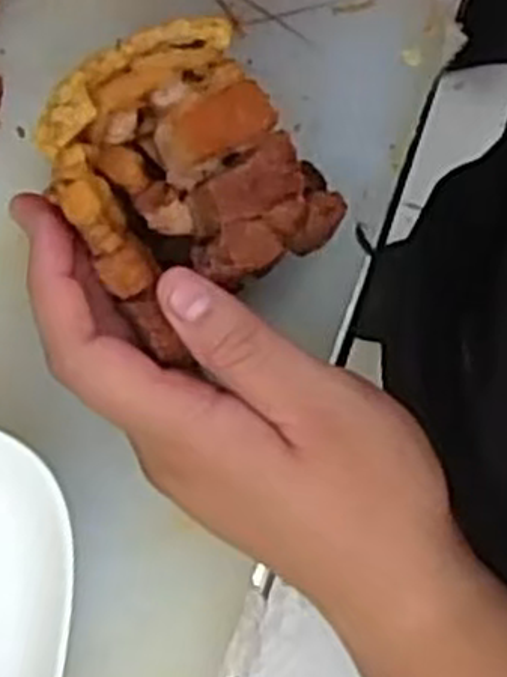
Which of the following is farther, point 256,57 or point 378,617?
point 256,57

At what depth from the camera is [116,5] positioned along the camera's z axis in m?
0.382

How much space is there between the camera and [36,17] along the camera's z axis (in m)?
0.380

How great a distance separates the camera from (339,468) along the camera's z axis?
285 millimetres

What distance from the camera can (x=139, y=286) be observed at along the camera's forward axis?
11.66 inches

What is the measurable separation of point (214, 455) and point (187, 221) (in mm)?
69

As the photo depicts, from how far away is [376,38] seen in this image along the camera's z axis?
0.379 meters

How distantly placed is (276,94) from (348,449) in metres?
0.148

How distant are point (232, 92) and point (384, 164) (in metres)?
0.081

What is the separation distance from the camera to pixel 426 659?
0.297 meters

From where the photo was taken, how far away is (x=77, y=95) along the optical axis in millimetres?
289

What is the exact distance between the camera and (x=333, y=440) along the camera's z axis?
0.286 meters

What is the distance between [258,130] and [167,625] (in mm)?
160

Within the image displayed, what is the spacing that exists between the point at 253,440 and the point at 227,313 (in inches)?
1.33

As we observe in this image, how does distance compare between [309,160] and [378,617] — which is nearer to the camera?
[378,617]

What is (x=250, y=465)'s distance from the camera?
0.939 ft

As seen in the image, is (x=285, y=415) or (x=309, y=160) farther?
(x=309, y=160)

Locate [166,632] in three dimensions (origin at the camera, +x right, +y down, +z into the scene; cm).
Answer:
(-2.8, 9.3, 35.2)

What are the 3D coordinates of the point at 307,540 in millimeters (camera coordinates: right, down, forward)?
(14, 54, 298)

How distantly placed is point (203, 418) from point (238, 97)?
0.310ft

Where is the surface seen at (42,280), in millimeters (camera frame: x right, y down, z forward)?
(-59, -16, 300)
